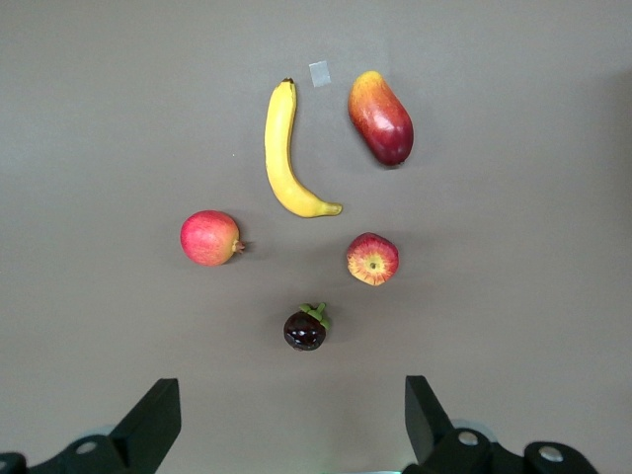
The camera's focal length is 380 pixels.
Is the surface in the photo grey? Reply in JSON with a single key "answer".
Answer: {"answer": "yes"}
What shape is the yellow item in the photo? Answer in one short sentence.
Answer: It is long and curved, like a crescent.
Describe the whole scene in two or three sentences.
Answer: Five pieces of fruit, or models of fruit, are spread out on a plain grey surface: a banana, a red and yellow mango, two round reddish fruits and a small dark purple one with a green top. A small piece of pale tape is stuck to the surface near the top. Two black gripper fingers reach in from the bottom edge.
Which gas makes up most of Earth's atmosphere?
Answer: Nitrogen
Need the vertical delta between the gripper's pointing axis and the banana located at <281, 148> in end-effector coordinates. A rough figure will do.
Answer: 0.16 metres up
